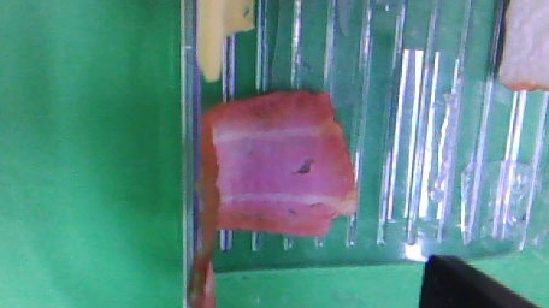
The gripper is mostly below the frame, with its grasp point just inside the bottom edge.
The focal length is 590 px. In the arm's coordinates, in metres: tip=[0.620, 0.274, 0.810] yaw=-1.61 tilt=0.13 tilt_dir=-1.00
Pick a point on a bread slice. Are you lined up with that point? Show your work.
Bread slice: at (547, 15)
Going straight down, the gripper lands at: (170, 173)
Error right in the picture ≈ 0.107 m
Error up in the picture ≈ 0.054 m
Picture right, in the arm's axes = (cos(yaw), sin(yaw)) = (cos(-1.61), sin(-1.61)) = (-0.039, -0.999)
Picture up, in the arm's axes = (-sin(yaw), cos(yaw)) = (0.999, -0.039)
Move = error right × picture right + error up × picture up = 0.107 × (-0.039, -0.999) + 0.054 × (0.999, -0.039) = (0.050, -0.109) m
Target = tip + move = (0.620, 0.274) + (0.050, -0.109) = (0.670, 0.165) m
Length of the move = √(0.050² + (-0.109)²) = 0.120 m
Lined up (within 0.02 m)? 0.120 ≥ 0.02, so no
